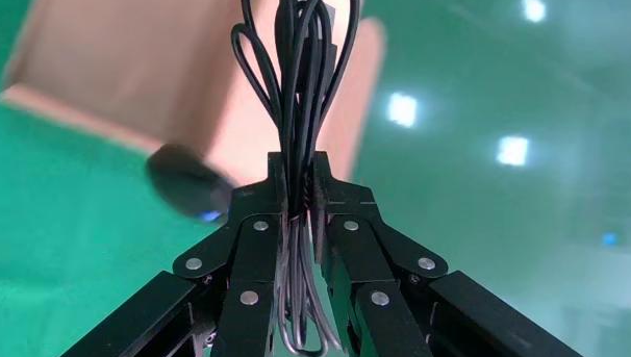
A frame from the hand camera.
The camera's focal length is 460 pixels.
what's the real distance the point at x=387, y=182 to the point at x=21, y=320 Close to 46.4 centimetres.
Which one is closer up, the point at x=484, y=247 or the point at x=21, y=320? The point at x=21, y=320 is nearer the lens.
The point at x=326, y=228 nearer to the lens than the point at x=526, y=307? yes
